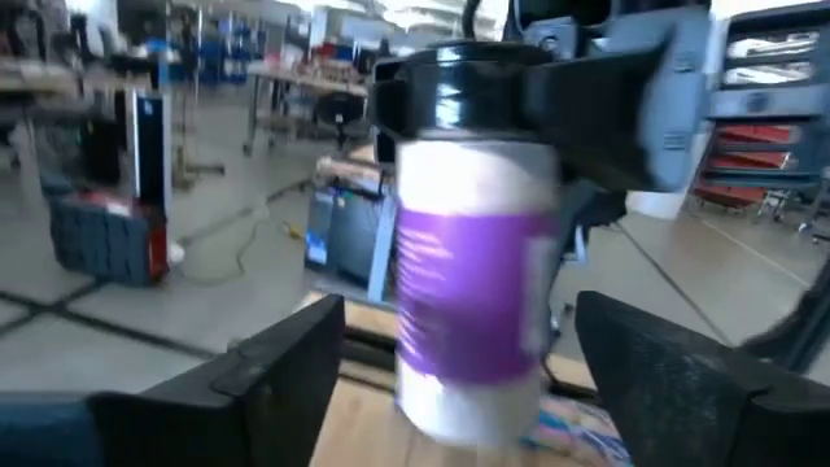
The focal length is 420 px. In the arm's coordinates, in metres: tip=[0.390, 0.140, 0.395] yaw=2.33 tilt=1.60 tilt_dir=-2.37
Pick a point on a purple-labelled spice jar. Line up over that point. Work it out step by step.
Purple-labelled spice jar: at (477, 280)
Spot straight below the gripper: (443, 365)
Gap right in the image: about 0.005 m
Gap up in the image: about 0.007 m
Image right, in the arm's axes = (cos(yaw), sin(yaw)) = (cos(2.33), sin(2.33)) = (-0.688, 0.725)
Image up, in the arm's axes = (-sin(yaw), cos(yaw)) = (-0.725, -0.688)
Move = gap right * image right + gap up * image up = 0.005 * (-0.688, 0.725) + 0.007 * (-0.725, -0.688) = (-0.009, -0.001) m
New position = tip + move = (0.390, 0.140) + (-0.009, -0.001) = (0.381, 0.139) m
Distance to move = sqrt((-0.009)^2 + (-0.001)^2) = 0.009 m
Lined up before the move (within 0.02 m)? 0.009 < 0.02, so yes
